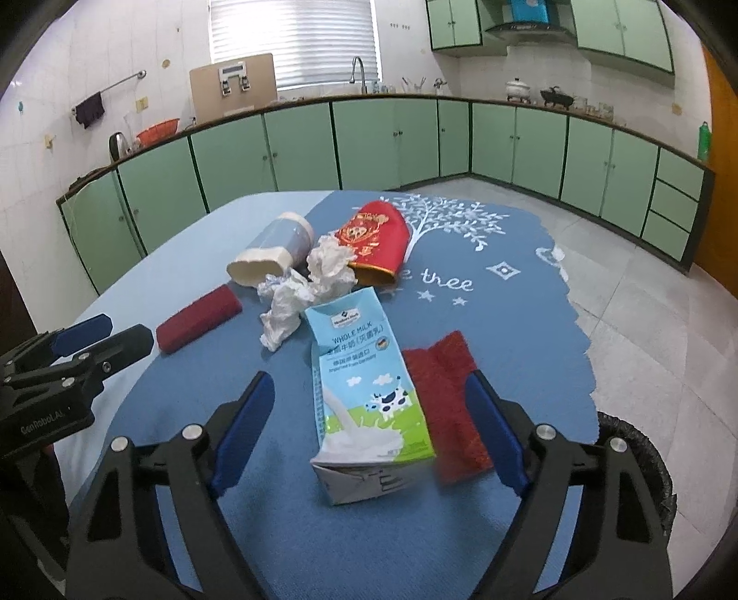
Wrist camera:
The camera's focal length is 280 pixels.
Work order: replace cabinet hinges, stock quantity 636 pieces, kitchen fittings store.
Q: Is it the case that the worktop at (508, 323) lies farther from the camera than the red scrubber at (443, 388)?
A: Yes
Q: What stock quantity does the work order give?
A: The stock quantity is 636 pieces.
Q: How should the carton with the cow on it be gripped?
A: Gently by its sides, kept upright.
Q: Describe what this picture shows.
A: A robot gripper is over a blue-covered table with a milk carton, crumpled tissues, red cloths and a few other items, in a kitchen with green cabinets.
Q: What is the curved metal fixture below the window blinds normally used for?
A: It is a tap, used for running water into the sink.
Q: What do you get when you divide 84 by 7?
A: Dividing 84 by 7 gives 12.
